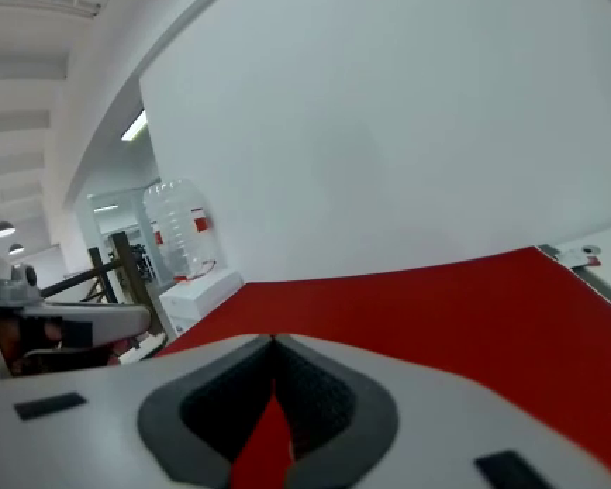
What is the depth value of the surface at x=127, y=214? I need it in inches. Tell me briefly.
The surface at x=127, y=214 is at a depth of 147.7 inches.
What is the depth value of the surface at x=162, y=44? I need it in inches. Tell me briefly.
The surface at x=162, y=44 is at a depth of 28.5 inches.
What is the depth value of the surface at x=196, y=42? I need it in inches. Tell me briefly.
The surface at x=196, y=42 is at a depth of 27.0 inches.
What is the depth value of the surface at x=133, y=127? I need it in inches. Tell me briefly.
The surface at x=133, y=127 is at a depth of 96.1 inches.
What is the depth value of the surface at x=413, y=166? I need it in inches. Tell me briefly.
The surface at x=413, y=166 is at a depth of 24.5 inches.
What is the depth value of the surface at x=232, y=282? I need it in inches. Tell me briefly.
The surface at x=232, y=282 is at a depth of 37.5 inches.
